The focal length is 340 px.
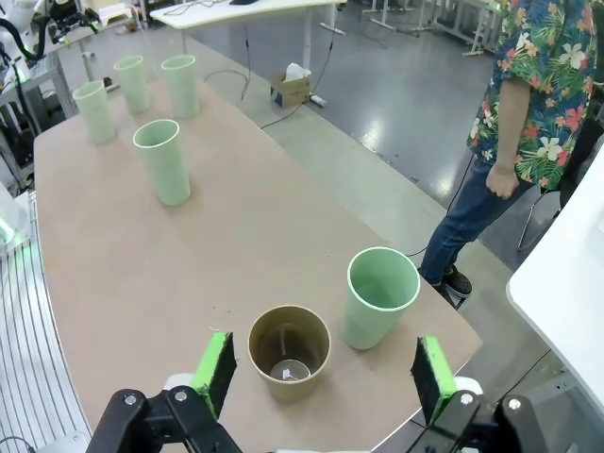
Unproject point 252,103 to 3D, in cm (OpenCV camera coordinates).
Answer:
(-41.3, -112.7, 260.4)

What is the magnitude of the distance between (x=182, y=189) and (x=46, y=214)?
1.207 ft

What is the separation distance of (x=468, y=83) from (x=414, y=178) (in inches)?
77.68

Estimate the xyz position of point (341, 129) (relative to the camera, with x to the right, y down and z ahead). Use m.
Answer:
(0.283, -0.821, 2.404)

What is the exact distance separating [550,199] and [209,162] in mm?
2484

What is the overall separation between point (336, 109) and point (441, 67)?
1.754 metres

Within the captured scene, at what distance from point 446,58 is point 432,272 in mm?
3410

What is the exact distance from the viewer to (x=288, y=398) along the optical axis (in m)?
0.411

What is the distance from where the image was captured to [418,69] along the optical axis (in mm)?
3202

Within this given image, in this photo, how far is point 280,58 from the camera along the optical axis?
315.1cm

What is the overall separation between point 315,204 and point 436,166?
1.829 metres

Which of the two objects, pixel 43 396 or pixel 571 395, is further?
pixel 571 395

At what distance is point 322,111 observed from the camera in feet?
8.360

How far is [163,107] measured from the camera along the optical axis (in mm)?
910

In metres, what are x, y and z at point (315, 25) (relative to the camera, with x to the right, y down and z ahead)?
(0.172, -2.901, 3.925)

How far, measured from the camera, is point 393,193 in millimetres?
2017

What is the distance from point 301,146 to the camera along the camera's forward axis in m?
2.255

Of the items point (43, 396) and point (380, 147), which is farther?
point (380, 147)

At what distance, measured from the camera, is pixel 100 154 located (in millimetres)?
777

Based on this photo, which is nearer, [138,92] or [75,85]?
[138,92]

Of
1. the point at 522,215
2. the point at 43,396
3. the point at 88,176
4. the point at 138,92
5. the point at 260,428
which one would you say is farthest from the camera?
the point at 522,215

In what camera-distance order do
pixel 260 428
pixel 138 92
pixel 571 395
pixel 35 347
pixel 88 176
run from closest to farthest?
pixel 260 428 → pixel 35 347 → pixel 88 176 → pixel 138 92 → pixel 571 395

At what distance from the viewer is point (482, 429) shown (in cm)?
8.0
